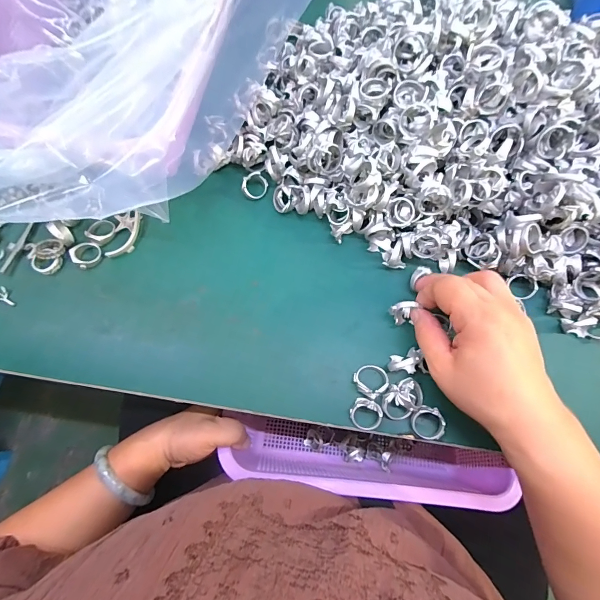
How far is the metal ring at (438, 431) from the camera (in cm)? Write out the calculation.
Edges: (427, 406), (427, 441)
Physical size ~ 2.7 cm
Size in the image = 441 - 406 = 35 px
Focal length ~ 340 px
Distance = focal length * physical size / size in the image = 340 * 2.7 / 35 = 26.2 cm
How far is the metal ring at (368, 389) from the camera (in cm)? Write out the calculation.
Edges: (358, 368), (383, 393)
Physical size ~ 2.8 cm
Size in the image = sqrt((383 - 358)**2 + (393 - 368)**2) = 35 px
Distance = focal length * physical size / size in the image = 340 * 2.8 / 35 = 27.2 cm
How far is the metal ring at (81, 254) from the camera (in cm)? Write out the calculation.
Edges: (68, 254), (102, 254)
Physical size ~ 3.0 cm
Size in the image = 102 - 68 = 34 px
Distance = focal length * physical size / size in the image = 340 * 3.0 / 34 = 30.0 cm
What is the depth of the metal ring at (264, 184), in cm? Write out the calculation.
Edges: (255, 170), (255, 200)
Physical size ~ 2.9 cm
Size in the image = 200 - 170 = 30 px
Distance = focal length * physical size / size in the image = 340 * 2.9 / 30 = 32.9 cm
